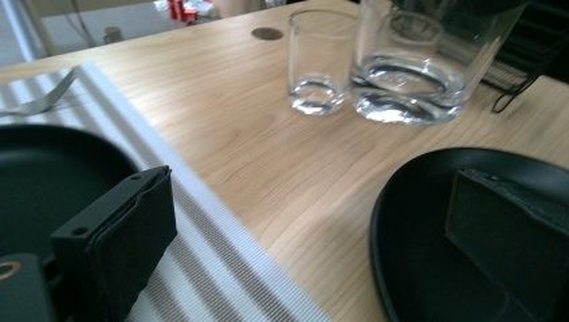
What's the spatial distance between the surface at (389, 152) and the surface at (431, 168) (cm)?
6.0 cm
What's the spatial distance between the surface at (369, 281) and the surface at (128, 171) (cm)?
17.7 cm
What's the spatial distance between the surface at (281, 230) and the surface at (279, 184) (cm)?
4.2 cm
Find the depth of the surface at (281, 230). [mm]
207 mm
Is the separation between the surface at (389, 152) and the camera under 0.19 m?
nope
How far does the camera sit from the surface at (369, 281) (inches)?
7.3 in
